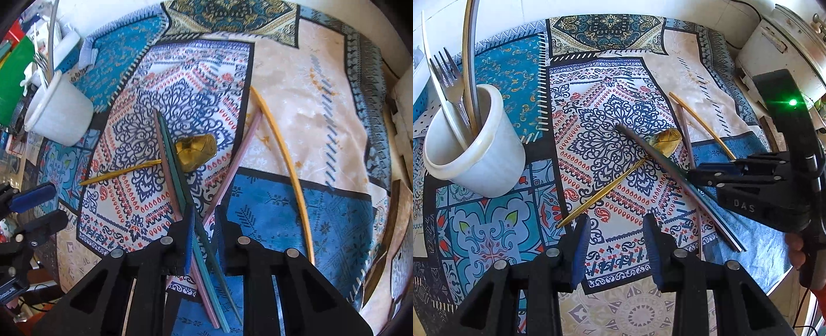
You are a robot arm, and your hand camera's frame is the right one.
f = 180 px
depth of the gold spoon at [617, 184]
about 19.8cm
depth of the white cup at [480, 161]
about 10.3cm
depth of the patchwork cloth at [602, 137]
about 21.8cm
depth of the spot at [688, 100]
about 26.8cm
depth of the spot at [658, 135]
about 21.9cm
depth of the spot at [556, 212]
about 17.5cm
